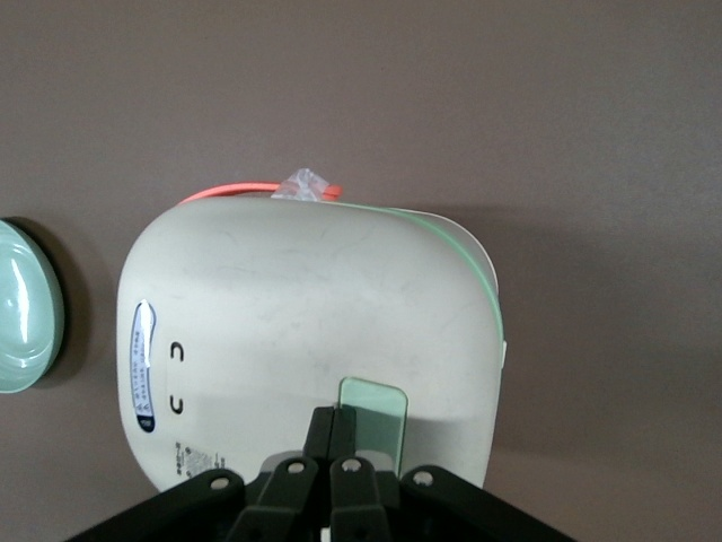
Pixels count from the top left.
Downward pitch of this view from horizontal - 70 deg
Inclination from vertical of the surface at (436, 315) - 62 deg
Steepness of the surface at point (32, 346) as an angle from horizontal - 3 deg
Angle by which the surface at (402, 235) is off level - 56 deg
